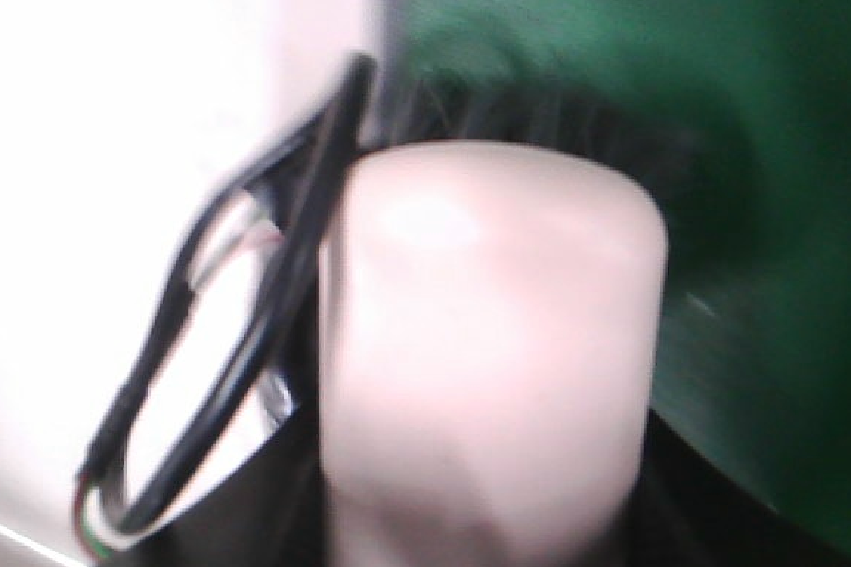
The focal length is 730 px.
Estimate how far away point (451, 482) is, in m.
0.088
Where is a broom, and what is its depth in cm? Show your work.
Location: (535, 124)
Edge pixels: (390, 97), (694, 162)
Size in pixels = sqrt((694 - 390)^2 + (162 - 97)^2) = 311 px
True size: about 7.0 cm
Depth = focal length * true size / size in pixels = 730 * 7.0 / 311 = 16.4 cm
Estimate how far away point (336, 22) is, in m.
0.172
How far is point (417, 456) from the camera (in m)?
0.088
